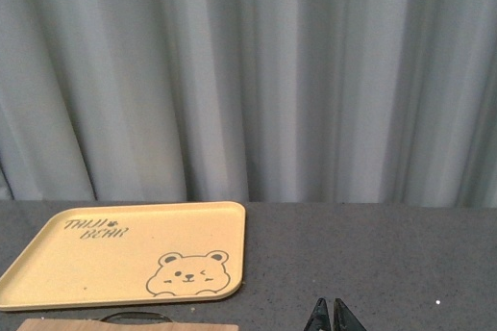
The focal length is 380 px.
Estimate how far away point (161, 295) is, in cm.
47.4
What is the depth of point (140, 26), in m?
0.53
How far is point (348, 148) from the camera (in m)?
0.64
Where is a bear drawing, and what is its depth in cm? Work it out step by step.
Pixel: (189, 275)
Opposite edges: (154, 275), (226, 272)
Apparent size = √((226 - 154)² + (275 - 272)²) = 72 px
Real size ≈ 9.6 cm
Depth = focal length · real size / apparent size = 380 · 9.6 / 72 = 50.7 cm
